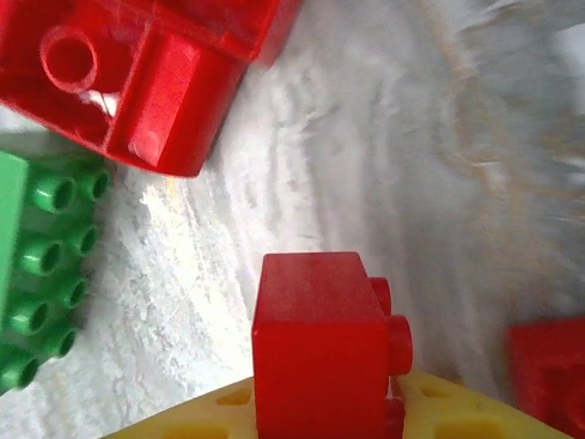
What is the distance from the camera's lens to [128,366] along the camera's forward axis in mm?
146

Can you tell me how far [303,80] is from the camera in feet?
0.395

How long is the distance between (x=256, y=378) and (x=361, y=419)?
1.7 centimetres

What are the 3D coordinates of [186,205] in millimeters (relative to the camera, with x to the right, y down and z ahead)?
(-29, -4, 132)

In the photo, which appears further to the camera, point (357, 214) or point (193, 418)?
point (357, 214)

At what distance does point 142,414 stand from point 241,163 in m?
0.086

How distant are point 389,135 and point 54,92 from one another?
0.267 feet

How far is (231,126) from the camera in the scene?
12.6 cm

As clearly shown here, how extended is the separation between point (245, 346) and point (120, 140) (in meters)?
0.068

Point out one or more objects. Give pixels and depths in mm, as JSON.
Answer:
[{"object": "small red studded plastic brick", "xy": [318, 364], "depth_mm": 68}]

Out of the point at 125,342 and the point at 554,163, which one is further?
the point at 125,342

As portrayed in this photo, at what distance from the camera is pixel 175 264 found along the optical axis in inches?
5.38

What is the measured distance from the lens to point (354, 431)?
0.070m

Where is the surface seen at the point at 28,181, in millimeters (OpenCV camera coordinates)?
(-57, -8, 105)

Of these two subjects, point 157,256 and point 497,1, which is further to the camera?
point 157,256

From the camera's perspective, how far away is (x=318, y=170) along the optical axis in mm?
125

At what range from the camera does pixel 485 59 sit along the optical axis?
0.369ft

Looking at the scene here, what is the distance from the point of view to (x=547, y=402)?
0.107 m
